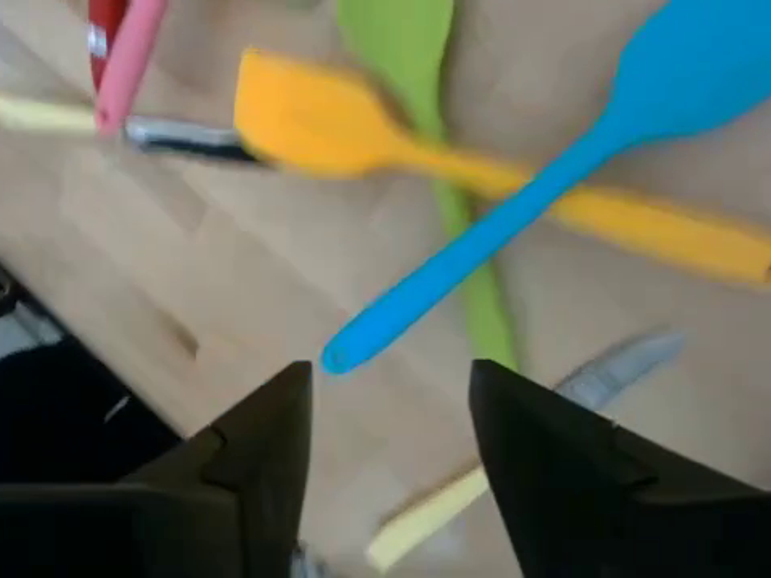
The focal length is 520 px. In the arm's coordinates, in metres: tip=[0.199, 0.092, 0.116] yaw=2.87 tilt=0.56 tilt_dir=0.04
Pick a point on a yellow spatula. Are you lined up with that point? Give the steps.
Yellow spatula: pixel (463, 167)
Going straight down, the gripper lands at: (502, 243)
Error right in the image ≈ -0.024 m
Error up in the image ≈ 0.015 m
Image right, in the arm's axes = (cos(yaw), sin(yaw)) = (cos(2.87), sin(2.87)) = (-0.963, 0.268)
Image up, in the arm's axes = (-sin(yaw), cos(yaw)) = (-0.268, -0.963)
Move = error right × image right + error up × image up = -0.024 × (-0.963, 0.268) + 0.015 × (-0.268, -0.963) = (0.019, -0.021) m
New position = tip + move = (0.199, 0.092) + (0.019, -0.021) = (0.218, 0.071) m
Distance to move = √(0.019² + (-0.021)²) = 0.028 m
Lined up (within 0.02 m)? 0.028 ≥ 0.02, so no
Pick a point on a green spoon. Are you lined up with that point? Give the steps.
Green spoon: pixel (442, 191)
Going straight down, the gripper lands at: (502, 243)
Error right in the image ≈ -0.031 m
Error up in the image ≈ 0.005 m
Image right, in the arm's axes = (cos(yaw), sin(yaw)) = (cos(2.87), sin(2.87)) = (-0.963, 0.268)
Image up, in the arm's axes = (-sin(yaw), cos(yaw)) = (-0.268, -0.963)
Move = error right × image right + error up × image up = -0.031 × (-0.963, 0.268) + 0.005 × (-0.268, -0.963) = (0.029, -0.013) m
New position = tip + move = (0.199, 0.092) + (0.029, -0.013) = (0.228, 0.079) m
Distance to move = √(0.029² + (-0.013)²) = 0.032 m
Lined up (within 0.02 m)? 0.032 ≥ 0.02, so no
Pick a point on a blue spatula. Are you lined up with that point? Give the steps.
Blue spatula: pixel (579, 161)
Going straight down, the gripper lands at: (502, 243)
Error right in the image ≈ 0.015 m
Error up in the image ≈ 0.024 m
Image right, in the arm's axes = (cos(yaw), sin(yaw)) = (cos(2.87), sin(2.87)) = (-0.963, 0.268)
Image up, in the arm's axes = (-sin(yaw), cos(yaw)) = (-0.268, -0.963)
Move = error right × image right + error up × image up = 0.015 × (-0.963, 0.268) + 0.024 × (-0.268, -0.963) = (-0.021, -0.019) m
New position = tip + move = (0.199, 0.092) + (-0.021, -0.019) = (0.178, 0.073) m
Distance to move = √((-0.021)² + (-0.019)²) = 0.028 m
Lined up (within 0.02 m)? 0.028 ≥ 0.02, so no
